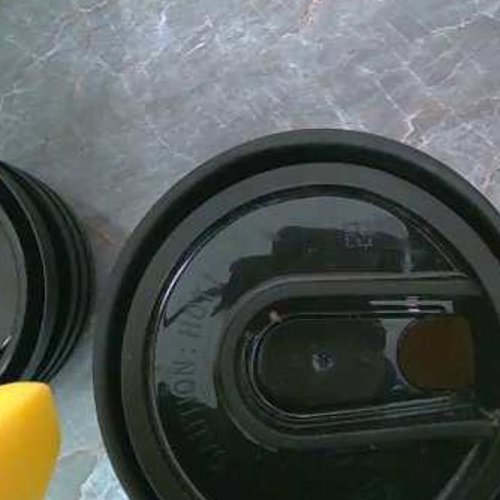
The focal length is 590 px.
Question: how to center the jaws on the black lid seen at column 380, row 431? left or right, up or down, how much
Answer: 0.012 m right, 0.011 m down

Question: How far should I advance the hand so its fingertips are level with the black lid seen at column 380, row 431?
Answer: about 0.006 m

